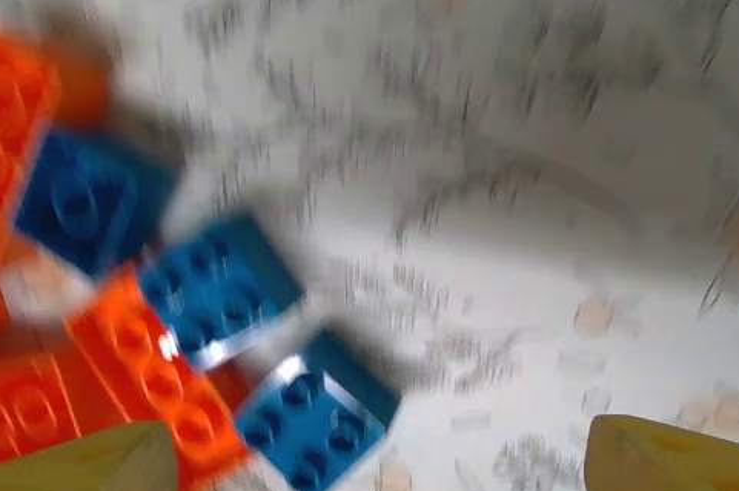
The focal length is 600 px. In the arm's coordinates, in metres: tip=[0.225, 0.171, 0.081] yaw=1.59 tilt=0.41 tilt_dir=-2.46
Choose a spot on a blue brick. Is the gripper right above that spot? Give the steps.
Blue brick: pixel (220, 283)
Where the gripper would land: (444, 318)
Error right in the picture ≈ -0.055 m
Error up in the picture ≈ 0.012 m
Picture right, in the arm's axes = (cos(yaw), sin(yaw)) = (cos(1.59), sin(1.59)) = (-0.019, 1.000)
Picture up, in the arm's axes = (-sin(yaw), cos(yaw)) = (-1.000, -0.019)
Move = error right * picture right + error up * picture up = -0.055 * (-0.019, 1.000) + 0.012 * (-1.000, -0.019) = (-0.011, -0.055) m
New position = tip + move = (0.225, 0.171) + (-0.011, -0.055) = (0.214, 0.116) m
Length of the move = sqrt((-0.011)^2 + (-0.055)^2) = 0.056 m
Lined up (within 0.02 m)? 0.056 >= 0.02, so no
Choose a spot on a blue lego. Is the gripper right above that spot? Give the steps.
Blue lego: pixel (318, 410)
Where the gripper would land: (444, 318)
Error right in the picture ≈ -0.029 m
Error up in the picture ≈ -0.020 m
Picture right, in the arm's axes = (cos(yaw), sin(yaw)) = (cos(1.59), sin(1.59)) = (-0.019, 1.000)
Picture up, in the arm's axes = (-sin(yaw), cos(yaw)) = (-1.000, -0.019)
Move = error right * picture right + error up * picture up = -0.029 * (-0.019, 1.000) + (-0.020) * (-1.000, -0.019) = (0.021, -0.029) m
New position = tip + move = (0.225, 0.171) + (0.021, -0.029) = (0.246, 0.142) m
Length of the move = sqrt(0.021^2 + (-0.029)^2) = 0.036 m
Lined up (within 0.02 m)? 0.036 >= 0.02, so no
